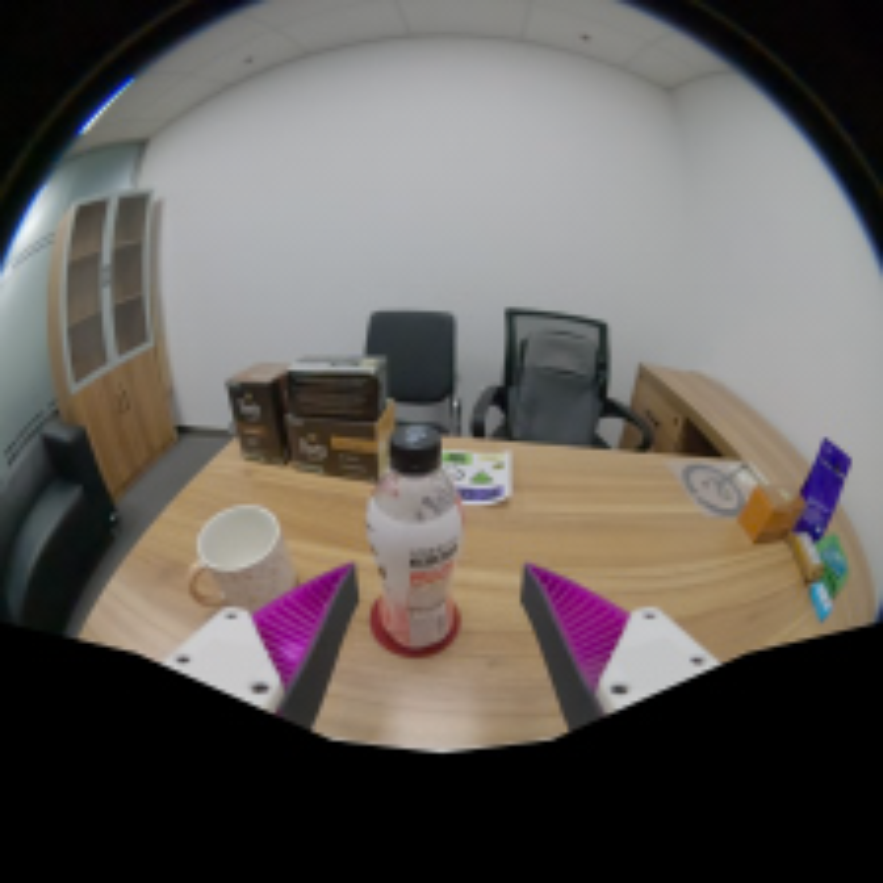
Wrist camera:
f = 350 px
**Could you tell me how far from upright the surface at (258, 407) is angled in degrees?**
Around 2°.

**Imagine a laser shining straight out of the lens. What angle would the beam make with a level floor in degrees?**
Around 30°.

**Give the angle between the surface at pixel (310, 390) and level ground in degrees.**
Around 89°.

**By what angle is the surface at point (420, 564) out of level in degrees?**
Around 90°.

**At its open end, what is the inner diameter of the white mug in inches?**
Around 3.3 in.

